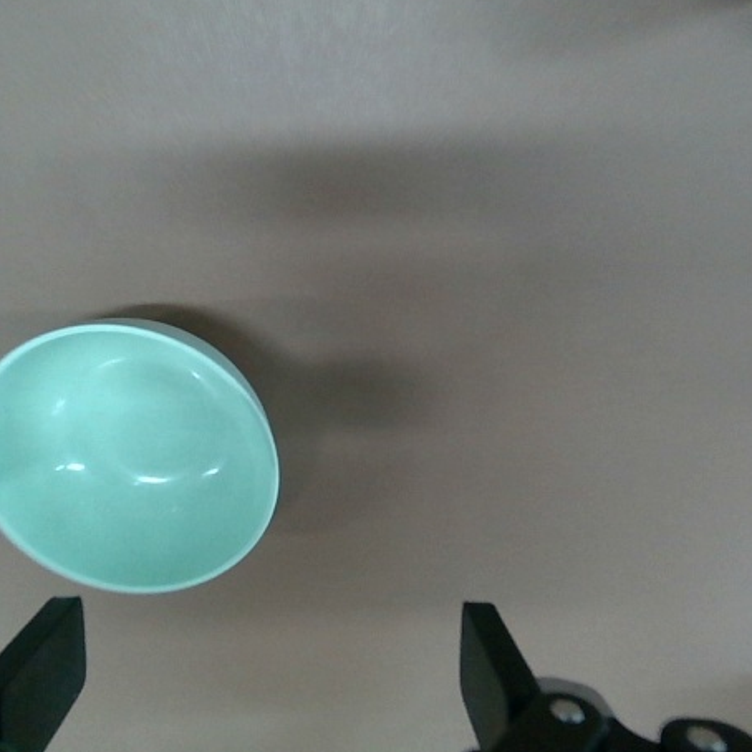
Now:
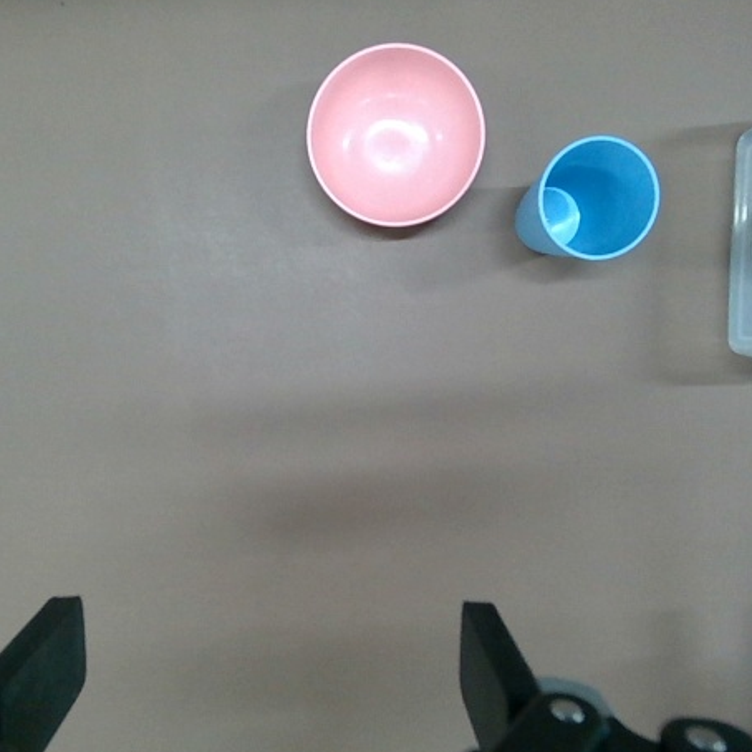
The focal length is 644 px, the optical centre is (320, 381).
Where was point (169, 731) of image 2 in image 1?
[83, 735]
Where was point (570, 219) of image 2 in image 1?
out of view
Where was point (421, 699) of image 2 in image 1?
[441, 712]
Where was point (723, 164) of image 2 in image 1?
out of view
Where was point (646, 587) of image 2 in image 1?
out of view
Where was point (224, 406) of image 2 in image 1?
[124, 287]
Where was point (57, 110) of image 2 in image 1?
out of view
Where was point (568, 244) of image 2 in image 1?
out of view
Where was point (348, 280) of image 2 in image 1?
[370, 31]
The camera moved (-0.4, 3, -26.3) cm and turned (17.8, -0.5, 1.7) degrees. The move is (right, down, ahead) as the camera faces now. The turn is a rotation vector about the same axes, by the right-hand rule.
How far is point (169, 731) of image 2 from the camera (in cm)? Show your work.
Same point in image 1: (83, 735)
Lens distortion: small
Corrected for the turn = (83, 735) rotated by (-17.8, 0.5, -1.7) degrees = (42, 1070)
Disparity in y = 1070 - 731 = 339 px
Pixels from centre = 1070 - 381 = 689 px
Depth = (focal length * move down - pixels from centre * move ahead) / disparity = (644 * 3 - 689 * (-26.3)) / 339 = (1932 - (-18120.7)) / 339 = 20052.7 / 339 = 59.2 cm
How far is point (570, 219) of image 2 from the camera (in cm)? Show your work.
Same point in image 1: out of view, so can't triangulate
Depth ≈ 53.3 cm
